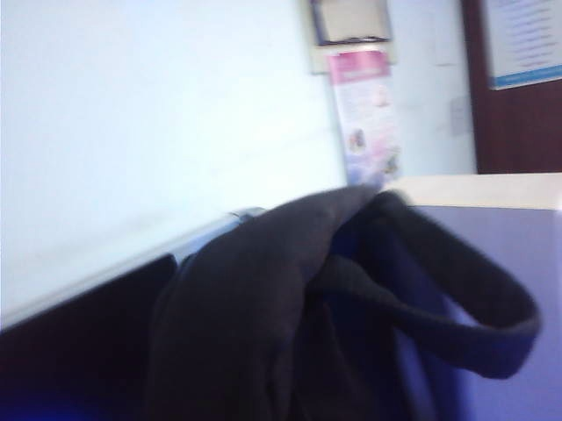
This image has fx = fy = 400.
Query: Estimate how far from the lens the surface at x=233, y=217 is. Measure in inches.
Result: Estimated at 28.5 in.
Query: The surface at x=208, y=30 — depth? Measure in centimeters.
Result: About 68.9 cm.
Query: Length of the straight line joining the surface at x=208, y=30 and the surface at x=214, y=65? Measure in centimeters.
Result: approx 5.8 cm
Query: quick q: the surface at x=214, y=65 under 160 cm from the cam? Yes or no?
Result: Yes
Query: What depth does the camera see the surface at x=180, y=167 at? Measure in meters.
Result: It's roughly 0.652 m from the lens.
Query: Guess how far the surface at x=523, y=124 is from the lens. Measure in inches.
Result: It's about 55.7 in away.
